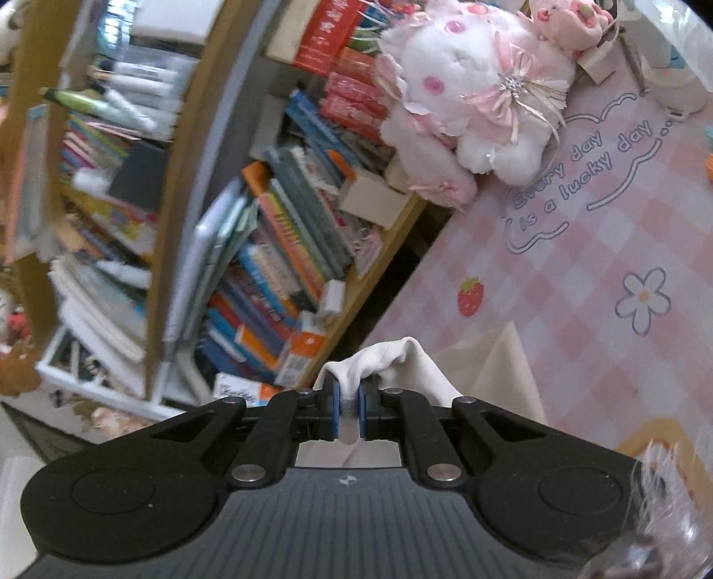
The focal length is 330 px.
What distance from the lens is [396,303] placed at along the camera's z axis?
17.17 inches

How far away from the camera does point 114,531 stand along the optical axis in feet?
0.108

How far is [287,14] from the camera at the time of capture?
0.922 ft

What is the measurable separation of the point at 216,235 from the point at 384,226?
216 mm

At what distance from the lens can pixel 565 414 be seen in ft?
0.593

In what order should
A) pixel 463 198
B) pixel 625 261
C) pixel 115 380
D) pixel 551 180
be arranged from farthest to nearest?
pixel 115 380
pixel 463 198
pixel 551 180
pixel 625 261

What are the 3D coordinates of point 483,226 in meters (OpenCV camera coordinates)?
(0.144, -0.074, 0.320)

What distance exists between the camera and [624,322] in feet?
0.518

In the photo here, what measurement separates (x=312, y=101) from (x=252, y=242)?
0.233 metres

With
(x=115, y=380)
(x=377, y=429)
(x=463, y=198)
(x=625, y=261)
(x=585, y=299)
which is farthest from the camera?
(x=115, y=380)

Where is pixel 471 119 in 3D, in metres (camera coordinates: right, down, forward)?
(0.110, -0.153, 0.244)

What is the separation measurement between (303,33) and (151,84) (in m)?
0.184

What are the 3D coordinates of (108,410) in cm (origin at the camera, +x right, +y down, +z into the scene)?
(-56.5, 27.2, 61.9)

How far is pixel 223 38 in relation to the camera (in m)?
0.246

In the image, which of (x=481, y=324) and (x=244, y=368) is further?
(x=244, y=368)

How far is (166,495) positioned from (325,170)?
0.434m

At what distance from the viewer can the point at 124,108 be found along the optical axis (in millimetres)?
251

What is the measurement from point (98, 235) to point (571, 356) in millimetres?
637

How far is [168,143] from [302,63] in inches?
7.50

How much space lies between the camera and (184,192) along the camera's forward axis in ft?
1.297

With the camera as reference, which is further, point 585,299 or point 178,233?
point 178,233

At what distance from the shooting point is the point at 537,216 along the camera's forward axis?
253 millimetres
